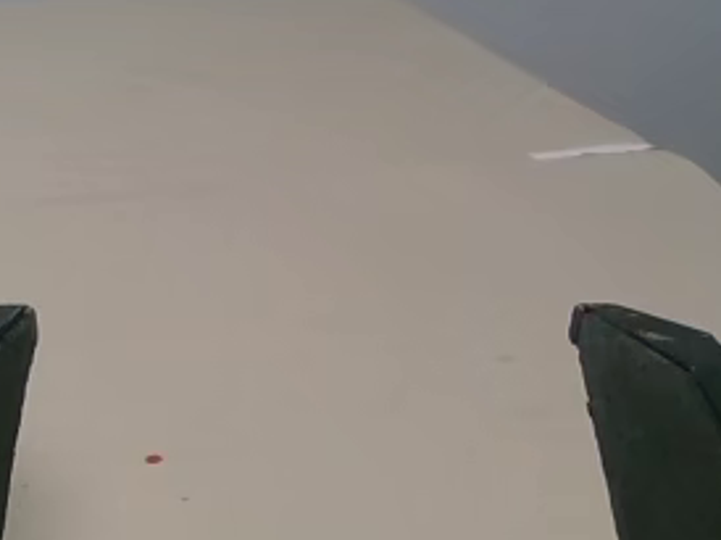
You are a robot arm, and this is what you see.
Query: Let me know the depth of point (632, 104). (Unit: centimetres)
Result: 173.1 centimetres.
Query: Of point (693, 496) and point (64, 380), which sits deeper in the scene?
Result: Point (64, 380).
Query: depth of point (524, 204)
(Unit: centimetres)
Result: 45.3 centimetres.
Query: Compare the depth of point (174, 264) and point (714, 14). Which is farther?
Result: Point (714, 14).
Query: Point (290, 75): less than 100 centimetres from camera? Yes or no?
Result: Yes.
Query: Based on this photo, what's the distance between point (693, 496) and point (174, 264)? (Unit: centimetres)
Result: 30.7 centimetres.
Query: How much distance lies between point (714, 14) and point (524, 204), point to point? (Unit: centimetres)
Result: 139.3 centimetres.
